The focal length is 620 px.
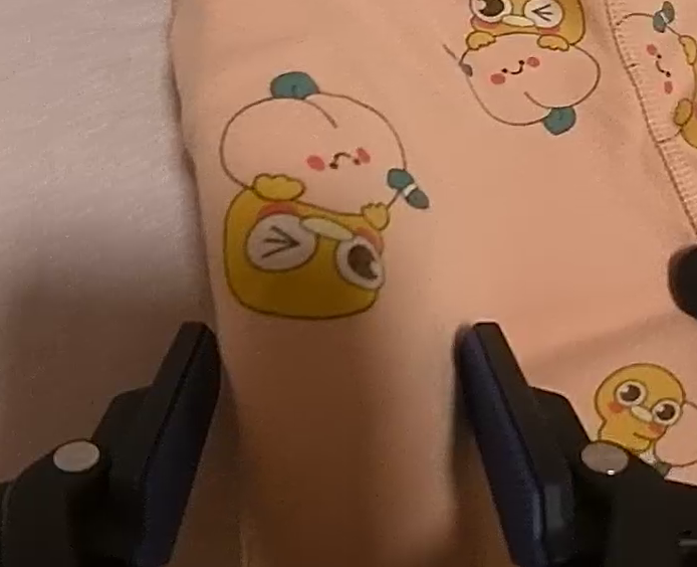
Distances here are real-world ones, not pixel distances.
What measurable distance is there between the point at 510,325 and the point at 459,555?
5.1 centimetres

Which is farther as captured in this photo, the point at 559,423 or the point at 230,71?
the point at 230,71

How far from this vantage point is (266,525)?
95 mm

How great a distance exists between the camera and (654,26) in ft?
0.469

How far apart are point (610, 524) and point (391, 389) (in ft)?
0.144

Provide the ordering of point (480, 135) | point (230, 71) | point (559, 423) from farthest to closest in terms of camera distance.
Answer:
point (480, 135)
point (230, 71)
point (559, 423)

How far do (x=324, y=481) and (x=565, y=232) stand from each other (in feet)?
0.260

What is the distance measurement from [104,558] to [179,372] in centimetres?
3.6

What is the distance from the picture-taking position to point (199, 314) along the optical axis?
0.135m

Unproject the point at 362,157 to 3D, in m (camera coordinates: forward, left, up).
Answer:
(0.116, -0.003, 0.024)

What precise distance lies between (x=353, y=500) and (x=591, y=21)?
132 millimetres

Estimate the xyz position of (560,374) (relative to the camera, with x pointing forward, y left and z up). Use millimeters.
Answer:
(125, -45, -20)

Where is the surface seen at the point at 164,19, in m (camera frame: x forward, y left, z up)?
(0.157, 0.053, 0.073)

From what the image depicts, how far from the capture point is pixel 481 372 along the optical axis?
10.1cm

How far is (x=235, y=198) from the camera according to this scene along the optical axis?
0.109 meters

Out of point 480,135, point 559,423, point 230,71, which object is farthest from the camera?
point 480,135

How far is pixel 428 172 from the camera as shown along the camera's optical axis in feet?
0.407

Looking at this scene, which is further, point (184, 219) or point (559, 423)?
point (184, 219)

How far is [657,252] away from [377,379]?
81 millimetres

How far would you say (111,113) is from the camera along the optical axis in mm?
146

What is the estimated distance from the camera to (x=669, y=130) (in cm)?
14.2

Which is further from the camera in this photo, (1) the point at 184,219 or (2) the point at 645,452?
(1) the point at 184,219

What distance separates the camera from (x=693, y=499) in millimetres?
74
